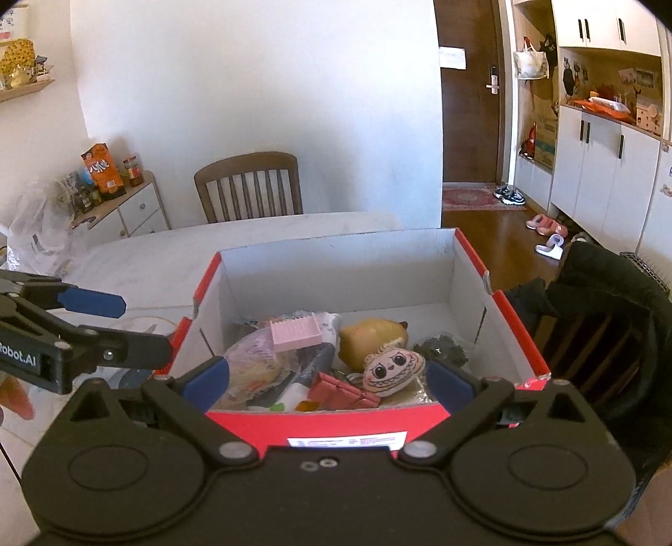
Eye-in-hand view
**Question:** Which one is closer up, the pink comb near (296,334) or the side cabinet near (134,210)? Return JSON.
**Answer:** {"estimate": "pink comb"}

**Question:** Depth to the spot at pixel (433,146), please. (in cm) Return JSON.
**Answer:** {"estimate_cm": 114.5}

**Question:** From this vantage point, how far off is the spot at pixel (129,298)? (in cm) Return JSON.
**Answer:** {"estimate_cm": 49.0}

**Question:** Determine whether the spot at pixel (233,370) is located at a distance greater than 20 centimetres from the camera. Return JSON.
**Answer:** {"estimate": true}

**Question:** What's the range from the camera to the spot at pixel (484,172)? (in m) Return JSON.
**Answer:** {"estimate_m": 2.665}

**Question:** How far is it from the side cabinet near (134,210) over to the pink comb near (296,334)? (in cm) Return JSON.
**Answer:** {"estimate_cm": 120.5}

